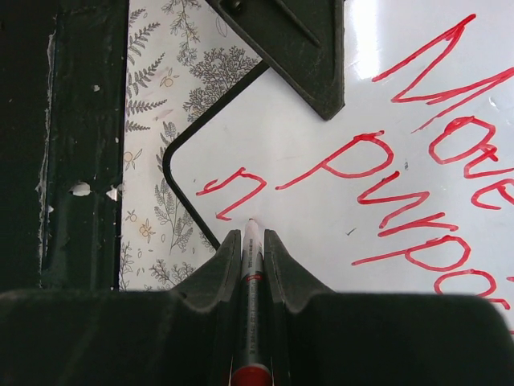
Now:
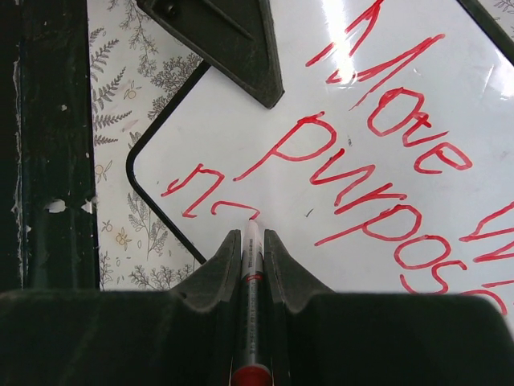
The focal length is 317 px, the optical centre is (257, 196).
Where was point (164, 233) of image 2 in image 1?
[189, 230]
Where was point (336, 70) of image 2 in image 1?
[405, 89]
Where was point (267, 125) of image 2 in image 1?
[320, 136]
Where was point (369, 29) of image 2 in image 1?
[448, 50]
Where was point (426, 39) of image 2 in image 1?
[508, 68]
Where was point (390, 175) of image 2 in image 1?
[444, 205]
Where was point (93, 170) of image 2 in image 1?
[122, 157]
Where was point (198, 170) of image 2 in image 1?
[240, 173]
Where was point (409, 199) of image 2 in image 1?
[460, 231]
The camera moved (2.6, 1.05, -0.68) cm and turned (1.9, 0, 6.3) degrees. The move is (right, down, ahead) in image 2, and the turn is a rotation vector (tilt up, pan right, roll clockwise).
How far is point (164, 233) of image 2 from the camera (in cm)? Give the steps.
In image 1: (189, 230)
Lens distortion: small
With the camera's turn undone = (189, 230) rotated by (-1.9, 0, -6.3) degrees = (193, 248)
Shift in x = 193 - 164 = 29 px
Pixels from centre = 193 - 257 = -64 px
Depth = (focal length × move right - pixels from centre × move ahead) / shift = (317 × 2.6 - (-64) × (-0.68)) / 29 = (824.2 - 43.52) / 29 = 780.68 / 29 = 26.9 cm
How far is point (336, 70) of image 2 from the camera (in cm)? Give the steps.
In image 1: (405, 89)
Lens distortion: small
With the camera's turn undone = (405, 89) rotated by (-1.9, 0, -6.3) degrees = (391, 85)
Shift in x = 391 - 336 = 55 px
Pixels from centre = 391 - 257 = 134 px
Depth = (focal length × move right - pixels from centre × move ahead) / shift = (317 × 2.6 - 134 × (-0.68)) / 55 = (824.2 - (-91.12)) / 55 = 915.32 / 55 = 16.6 cm
